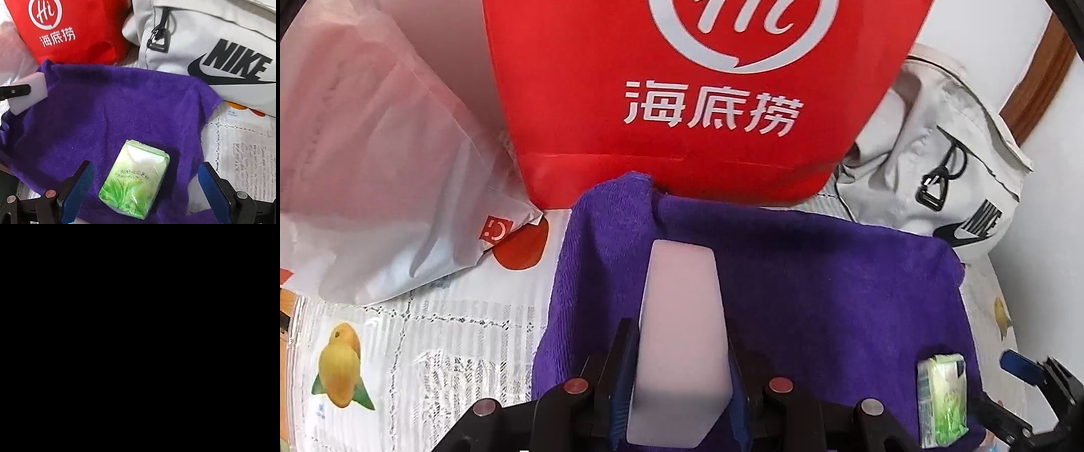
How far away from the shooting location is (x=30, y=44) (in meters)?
0.26

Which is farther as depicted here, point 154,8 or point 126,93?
point 126,93

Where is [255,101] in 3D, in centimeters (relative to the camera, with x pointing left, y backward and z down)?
(-17.8, -18.0, -1.9)

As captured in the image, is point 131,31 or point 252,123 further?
point 131,31

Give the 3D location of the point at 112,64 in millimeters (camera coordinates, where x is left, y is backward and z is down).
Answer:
(50, -287, -93)

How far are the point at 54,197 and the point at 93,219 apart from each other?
7.5 cm

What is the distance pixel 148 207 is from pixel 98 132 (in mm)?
123

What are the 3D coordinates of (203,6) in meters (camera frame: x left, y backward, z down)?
(-0.077, -0.141, -0.132)

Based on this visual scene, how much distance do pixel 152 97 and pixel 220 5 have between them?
16.5 cm

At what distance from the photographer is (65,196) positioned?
0.07m

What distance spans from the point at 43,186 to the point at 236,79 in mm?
301

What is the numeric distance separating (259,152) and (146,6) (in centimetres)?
26.5

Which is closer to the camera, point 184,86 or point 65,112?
point 184,86

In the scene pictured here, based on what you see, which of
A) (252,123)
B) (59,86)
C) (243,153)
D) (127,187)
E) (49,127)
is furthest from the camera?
(59,86)

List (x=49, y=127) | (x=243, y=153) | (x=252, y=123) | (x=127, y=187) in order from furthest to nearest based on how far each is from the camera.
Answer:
(x=49, y=127), (x=252, y=123), (x=243, y=153), (x=127, y=187)

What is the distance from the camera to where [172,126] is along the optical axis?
19.3cm

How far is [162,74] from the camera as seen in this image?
0.21m

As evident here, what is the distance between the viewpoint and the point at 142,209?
12.4 cm

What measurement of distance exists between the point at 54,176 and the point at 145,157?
0.13 meters

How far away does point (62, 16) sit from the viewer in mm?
200

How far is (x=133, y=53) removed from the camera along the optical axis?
0.31 metres

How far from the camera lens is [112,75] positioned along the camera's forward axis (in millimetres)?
240

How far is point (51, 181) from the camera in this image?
17.0 cm
